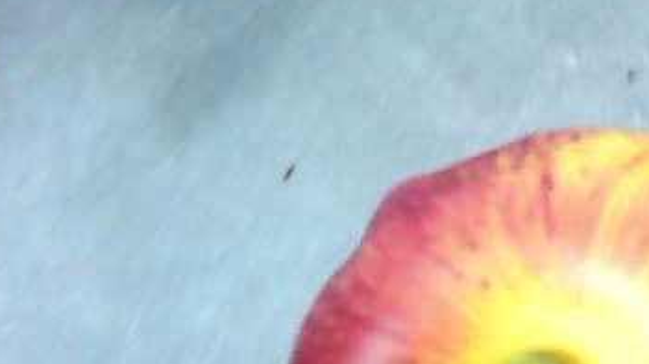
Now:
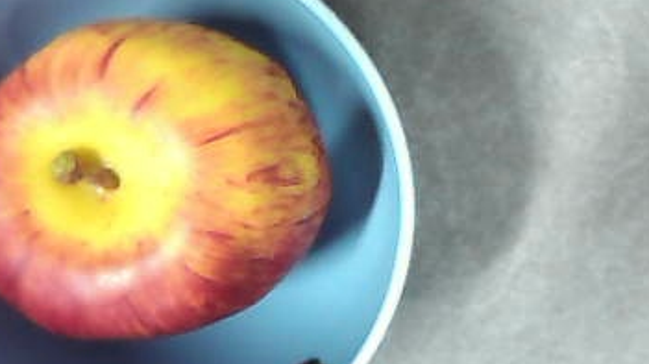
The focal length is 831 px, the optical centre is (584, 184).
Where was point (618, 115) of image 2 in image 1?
out of view
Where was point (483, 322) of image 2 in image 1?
out of view
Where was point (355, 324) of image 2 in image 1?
out of view
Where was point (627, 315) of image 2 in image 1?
out of view
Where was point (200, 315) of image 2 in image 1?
out of view
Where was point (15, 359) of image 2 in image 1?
out of view
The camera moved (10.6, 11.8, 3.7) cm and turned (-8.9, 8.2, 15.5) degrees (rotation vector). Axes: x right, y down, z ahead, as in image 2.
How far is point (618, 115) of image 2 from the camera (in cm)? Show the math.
Match in image 1: out of view, so can't triangulate
Depth by eye ≈ 23.5 cm
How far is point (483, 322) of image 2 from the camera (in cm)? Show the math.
Match in image 1: out of view, so can't triangulate
Depth by eye ≈ 23.6 cm
